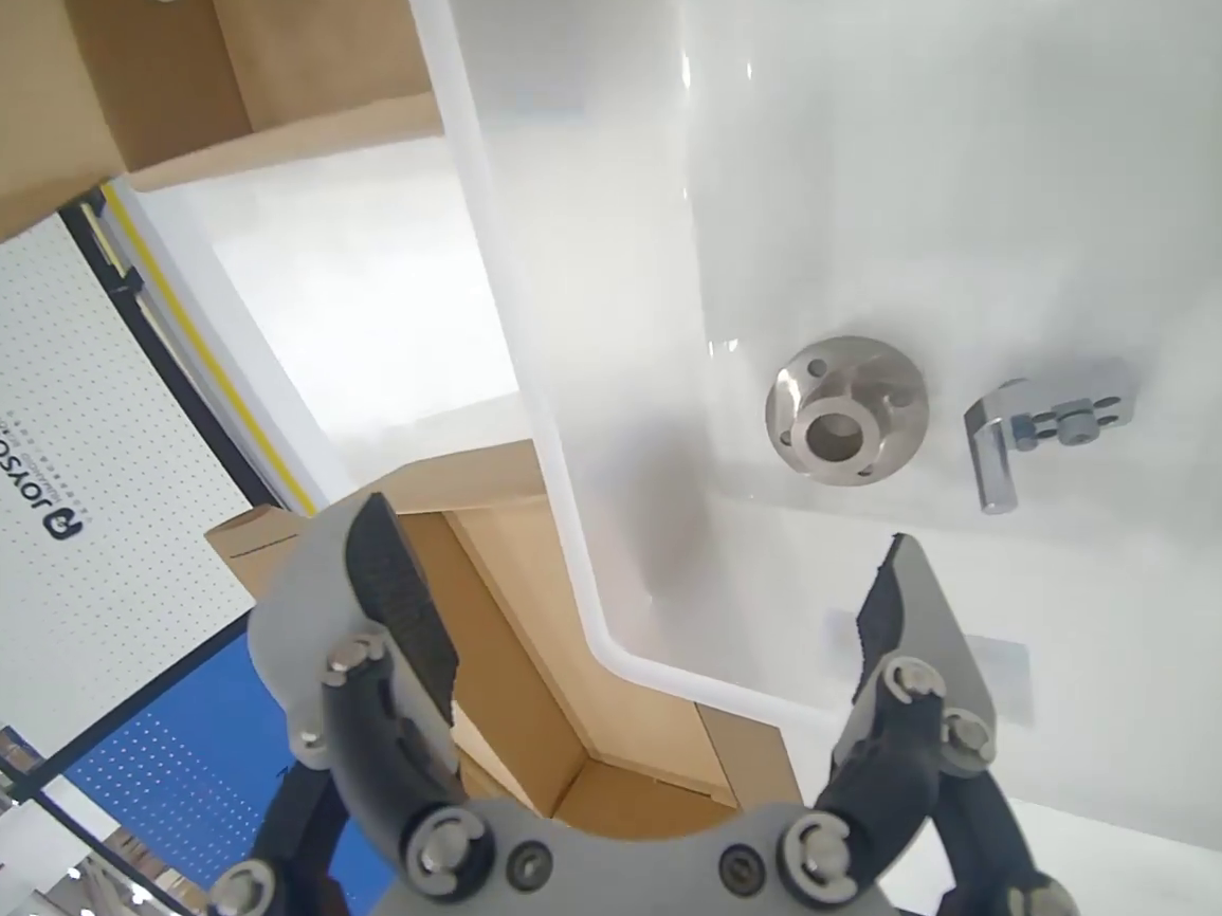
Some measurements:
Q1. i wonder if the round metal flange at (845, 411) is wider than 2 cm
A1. yes

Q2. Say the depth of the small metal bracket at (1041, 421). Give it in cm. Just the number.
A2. 14.4

